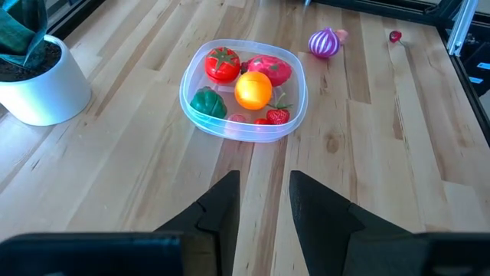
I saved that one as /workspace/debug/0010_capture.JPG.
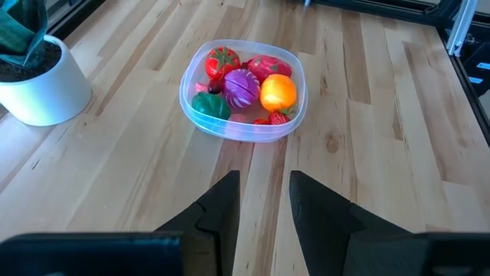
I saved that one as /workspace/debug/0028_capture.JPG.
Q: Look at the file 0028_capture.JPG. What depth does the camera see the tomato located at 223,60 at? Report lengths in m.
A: 0.353 m.
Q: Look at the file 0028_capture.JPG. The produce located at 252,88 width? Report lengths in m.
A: 0.049 m.
